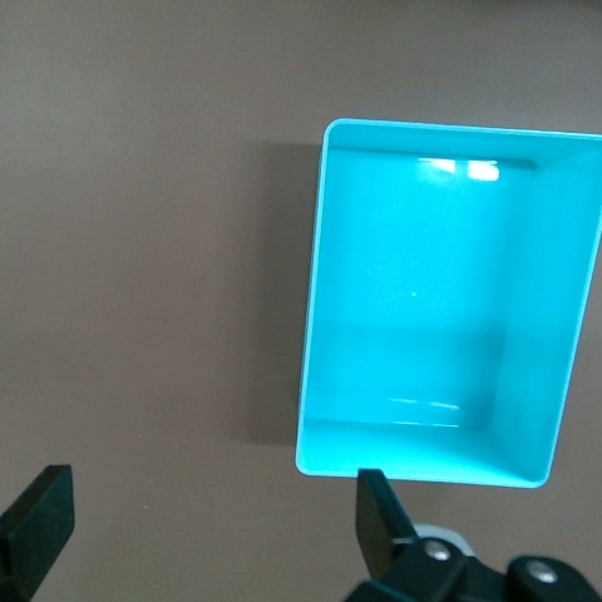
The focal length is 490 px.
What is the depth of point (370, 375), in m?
0.538
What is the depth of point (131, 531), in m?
0.589
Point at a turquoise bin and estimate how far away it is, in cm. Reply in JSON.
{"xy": [458, 232], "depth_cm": 50.3}
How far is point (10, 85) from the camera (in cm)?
48.2
